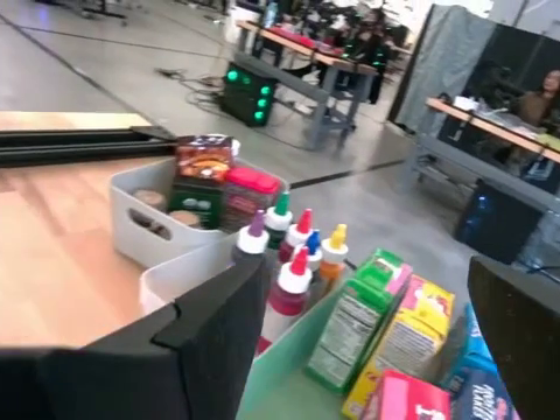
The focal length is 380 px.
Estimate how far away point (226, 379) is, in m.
0.078
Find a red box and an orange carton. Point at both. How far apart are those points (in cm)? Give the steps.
Red box: pixel (406, 398), depth ≈ 22.0 cm
Orange carton: pixel (414, 336), depth ≈ 28.4 cm
Offset across the image ≈ 2.3 cm
Depth offset = 28.4 − 22.0 = 6.4 cm
Total distance = √(offset across the image² + depth offset²) = √(2.3² + 6.4²) = 6.8 cm
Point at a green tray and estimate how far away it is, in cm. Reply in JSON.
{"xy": [282, 396], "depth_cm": 33.4}
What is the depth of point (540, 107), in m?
3.484
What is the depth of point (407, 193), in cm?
336.3
